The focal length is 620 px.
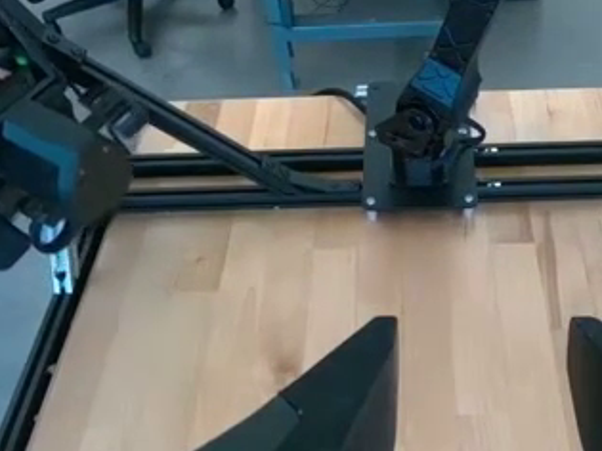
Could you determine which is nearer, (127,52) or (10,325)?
(10,325)

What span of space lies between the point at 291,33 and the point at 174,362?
149.5 centimetres

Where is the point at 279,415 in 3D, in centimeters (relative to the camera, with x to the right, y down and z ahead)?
(-0.2, 2.2, 7.2)

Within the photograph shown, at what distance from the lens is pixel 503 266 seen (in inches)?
24.37

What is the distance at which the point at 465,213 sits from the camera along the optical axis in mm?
673

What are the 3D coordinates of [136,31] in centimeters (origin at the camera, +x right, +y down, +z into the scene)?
(-58.1, -70.7, 241.9)

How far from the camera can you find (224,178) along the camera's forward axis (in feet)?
2.50

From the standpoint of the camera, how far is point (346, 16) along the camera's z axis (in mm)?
1938

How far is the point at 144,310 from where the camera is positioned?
0.67 meters

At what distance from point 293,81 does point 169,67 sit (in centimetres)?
50.9

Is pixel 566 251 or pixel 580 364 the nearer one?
pixel 580 364

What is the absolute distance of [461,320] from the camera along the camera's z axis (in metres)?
0.59

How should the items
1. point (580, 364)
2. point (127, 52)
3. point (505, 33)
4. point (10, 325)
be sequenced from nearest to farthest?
point (580, 364), point (10, 325), point (505, 33), point (127, 52)

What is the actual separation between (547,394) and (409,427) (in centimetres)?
12.8

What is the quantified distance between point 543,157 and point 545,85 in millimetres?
1525

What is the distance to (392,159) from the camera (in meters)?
0.68

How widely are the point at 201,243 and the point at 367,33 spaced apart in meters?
1.38

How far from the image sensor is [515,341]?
22.12 inches

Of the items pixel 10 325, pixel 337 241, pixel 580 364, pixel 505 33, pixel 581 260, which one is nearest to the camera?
pixel 580 364

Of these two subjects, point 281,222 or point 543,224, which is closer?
point 543,224

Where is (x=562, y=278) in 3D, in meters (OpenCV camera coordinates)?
(0.269, 0.054, 0.596)

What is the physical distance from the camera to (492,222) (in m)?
0.66

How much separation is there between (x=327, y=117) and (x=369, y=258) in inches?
9.42
